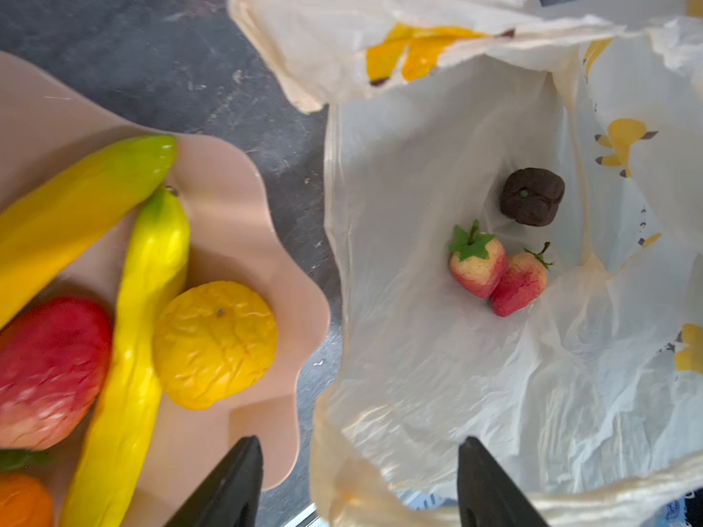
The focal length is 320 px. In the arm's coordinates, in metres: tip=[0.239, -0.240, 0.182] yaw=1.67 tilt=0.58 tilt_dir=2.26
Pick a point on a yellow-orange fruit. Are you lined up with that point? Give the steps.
Yellow-orange fruit: pixel (214, 343)
Spot straight below the gripper: (269, 347)
Error right in the picture ≈ -0.027 m
Error up in the picture ≈ 0.008 m
Picture right, in the arm's axes = (cos(yaw), sin(yaw)) = (cos(1.67), sin(1.67)) = (-0.099, 0.995)
Picture up, in the arm's axes = (-sin(yaw), cos(yaw)) = (-0.995, -0.099)
Move = error right × picture right + error up × picture up = -0.027 × (-0.099, 0.995) + 0.008 × (-0.995, -0.099) = (-0.005, -0.028) m
Goal = tip + move = (0.239, -0.240) + (-0.005, -0.028) = (0.234, -0.268) m
Length of the move = √((-0.005)² + (-0.028)²) = 0.028 m
Lined up (within 0.02 m)? 0.028 ≥ 0.02, so no
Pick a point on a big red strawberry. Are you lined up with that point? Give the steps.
Big red strawberry: pixel (32, 371)
Spot straight below the gripper: (269, 347)
Error right in the picture ≈ -0.107 m
Error up in the picture ≈ -0.002 m
Picture right, in the arm's axes = (cos(yaw), sin(yaw)) = (cos(1.67), sin(1.67)) = (-0.099, 0.995)
Picture up, in the arm's axes = (-sin(yaw), cos(yaw)) = (-0.995, -0.099)
Move = error right × picture right + error up × picture up = -0.107 × (-0.099, 0.995) + (-0.002) × (-0.995, -0.099) = (0.013, -0.106) m
Goal = tip + move = (0.239, -0.240) + (0.013, -0.106) = (0.252, -0.346) m
Length of the move = √(0.013² + (-0.106)²) = 0.107 m
Lined up (within 0.02 m)? 0.107 ≥ 0.02, so no
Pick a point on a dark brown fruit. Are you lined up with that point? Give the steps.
Dark brown fruit: pixel (532, 195)
Spot straight below the gripper: (269, 347)
Error right in the picture ≈ 0.286 m
Error up in the picture ≈ 0.091 m
Picture right, in the arm's axes = (cos(yaw), sin(yaw)) = (cos(1.67), sin(1.67)) = (-0.099, 0.995)
Picture up, in the arm's axes = (-sin(yaw), cos(yaw)) = (-0.995, -0.099)
Move = error right × picture right + error up × picture up = 0.286 × (-0.099, 0.995) + 0.091 × (-0.995, -0.099) = (-0.119, 0.276) m
Goal = tip + move = (0.239, -0.240) + (-0.119, 0.276) = (0.120, 0.036) m
Length of the move = √((-0.119)² + 0.276²) = 0.301 m
Lined up (within 0.02 m)? 0.301 ≥ 0.02, so no
